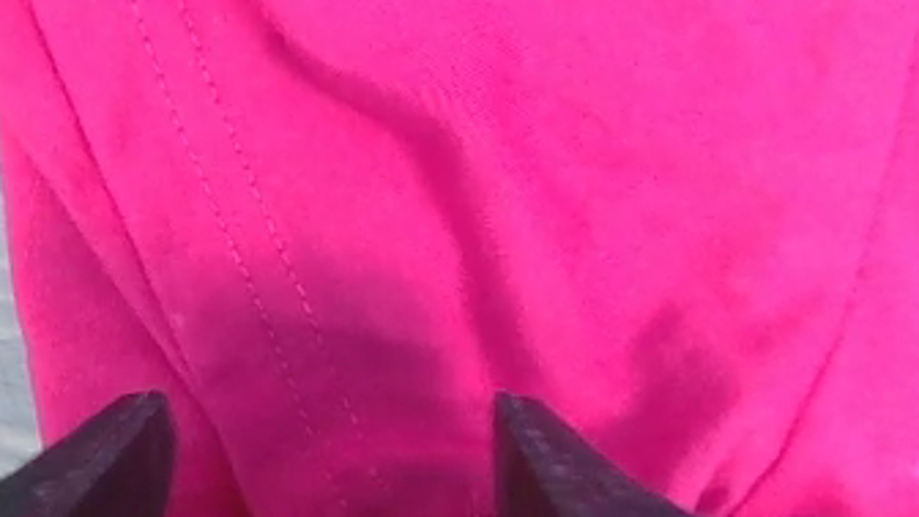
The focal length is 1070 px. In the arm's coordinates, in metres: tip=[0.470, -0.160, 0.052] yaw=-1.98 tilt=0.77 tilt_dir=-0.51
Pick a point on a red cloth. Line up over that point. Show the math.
Red cloth: pixel (583, 39)
Spot straight below the gripper: (321, 385)
Offset right in the image ≈ 0.040 m
Offset up in the image ≈ 0.052 m
Image right, in the arm's axes = (cos(yaw), sin(yaw)) = (cos(-1.98), sin(-1.98)) = (-0.398, -0.917)
Image up, in the arm's axes = (-sin(yaw), cos(yaw)) = (0.917, -0.398)
Move = offset right * image right + offset up * image up = 0.040 * (-0.398, -0.917) + 0.052 * (0.917, -0.398) = (0.032, -0.057) m
Goal = tip + move = (0.470, -0.160) + (0.032, -0.057) = (0.502, -0.217) m
Distance to move = sqrt(0.032^2 + (-0.057)^2) = 0.065 m
Lined up already (within 0.02 m)? 0.065 >= 0.02, so no
